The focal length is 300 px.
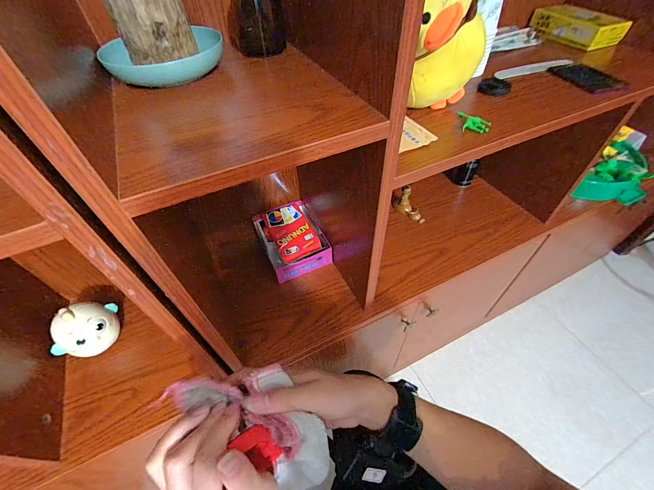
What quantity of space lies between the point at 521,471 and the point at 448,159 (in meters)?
0.34

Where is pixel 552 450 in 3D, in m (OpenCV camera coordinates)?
(0.647, 0.592, 0.859)

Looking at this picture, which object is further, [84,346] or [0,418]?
[84,346]

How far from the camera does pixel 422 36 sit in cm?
32.2

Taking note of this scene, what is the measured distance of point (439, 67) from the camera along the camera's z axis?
38.4 centimetres

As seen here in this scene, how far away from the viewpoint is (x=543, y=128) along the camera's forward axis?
415 mm

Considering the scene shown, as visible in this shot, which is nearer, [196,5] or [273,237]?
[196,5]

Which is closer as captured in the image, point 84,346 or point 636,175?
point 84,346

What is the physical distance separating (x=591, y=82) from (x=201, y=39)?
1.965 feet

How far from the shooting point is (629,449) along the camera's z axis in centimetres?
86.6

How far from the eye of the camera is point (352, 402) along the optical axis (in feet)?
0.86

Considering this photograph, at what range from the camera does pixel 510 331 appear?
1105 millimetres

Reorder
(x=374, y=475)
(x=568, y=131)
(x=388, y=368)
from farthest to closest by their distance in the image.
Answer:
(x=388, y=368), (x=568, y=131), (x=374, y=475)

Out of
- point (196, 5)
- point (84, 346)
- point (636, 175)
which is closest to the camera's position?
point (196, 5)

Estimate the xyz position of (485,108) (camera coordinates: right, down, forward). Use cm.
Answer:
(24.9, -21.5, 46.7)

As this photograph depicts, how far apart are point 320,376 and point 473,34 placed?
0.43 m

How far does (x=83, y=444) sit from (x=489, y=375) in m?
1.10

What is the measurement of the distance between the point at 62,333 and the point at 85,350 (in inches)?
1.74

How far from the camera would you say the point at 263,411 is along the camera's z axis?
0.23 meters

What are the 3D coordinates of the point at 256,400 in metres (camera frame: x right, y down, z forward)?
(-0.054, 0.119, 0.228)

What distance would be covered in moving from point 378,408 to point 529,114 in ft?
1.46

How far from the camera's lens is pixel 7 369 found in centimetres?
44.1

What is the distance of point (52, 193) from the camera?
0.662 feet
